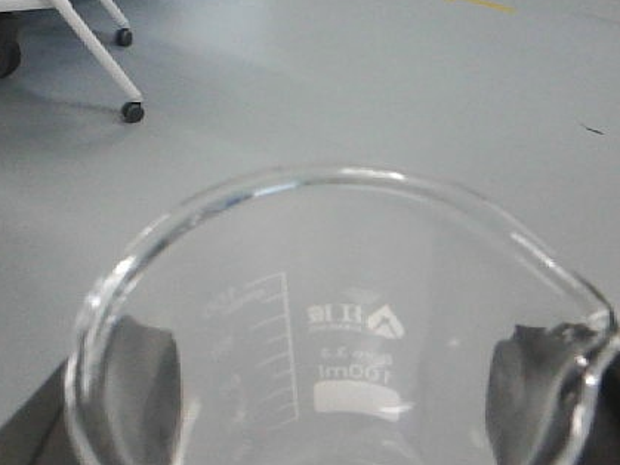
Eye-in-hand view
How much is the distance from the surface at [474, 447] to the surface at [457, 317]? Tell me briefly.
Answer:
I get 0.02 meters.
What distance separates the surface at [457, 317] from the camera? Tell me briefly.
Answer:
Depth: 0.13 meters.
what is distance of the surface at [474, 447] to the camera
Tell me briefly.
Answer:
That's 0.12 meters.
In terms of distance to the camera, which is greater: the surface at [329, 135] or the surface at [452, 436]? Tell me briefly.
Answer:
The more distant is the surface at [329, 135].
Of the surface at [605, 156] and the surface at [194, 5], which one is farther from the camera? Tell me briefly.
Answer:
The surface at [194, 5] lies farther out.
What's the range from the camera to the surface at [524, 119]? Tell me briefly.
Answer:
I'd estimate 2.17 meters.
